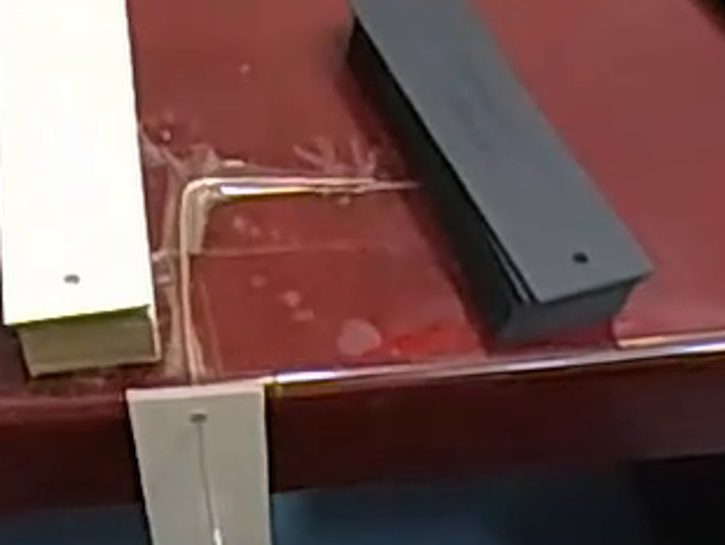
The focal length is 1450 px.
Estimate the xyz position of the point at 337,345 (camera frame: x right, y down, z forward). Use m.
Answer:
(-0.006, 0.018, 0.363)

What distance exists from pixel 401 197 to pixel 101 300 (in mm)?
97

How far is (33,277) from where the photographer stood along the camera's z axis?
33.3 centimetres

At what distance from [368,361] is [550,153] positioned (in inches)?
2.98

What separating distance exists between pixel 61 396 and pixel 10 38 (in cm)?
10.7

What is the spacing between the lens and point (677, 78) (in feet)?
1.88

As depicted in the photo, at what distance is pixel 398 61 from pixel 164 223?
0.08 m

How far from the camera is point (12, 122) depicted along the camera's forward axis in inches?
14.66

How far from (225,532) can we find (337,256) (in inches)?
3.14

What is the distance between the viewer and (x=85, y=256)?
343 millimetres

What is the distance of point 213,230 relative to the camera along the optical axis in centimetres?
38.4

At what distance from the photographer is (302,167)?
40.2 cm

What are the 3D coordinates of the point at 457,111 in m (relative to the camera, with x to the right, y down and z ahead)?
(0.025, -0.043, 0.397)

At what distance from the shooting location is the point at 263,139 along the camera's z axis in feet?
1.34

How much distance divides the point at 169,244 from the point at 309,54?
86mm

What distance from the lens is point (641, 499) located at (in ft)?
3.67

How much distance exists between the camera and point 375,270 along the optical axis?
380 millimetres

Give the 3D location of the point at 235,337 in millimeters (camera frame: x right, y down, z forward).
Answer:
(-32, 16, 362)
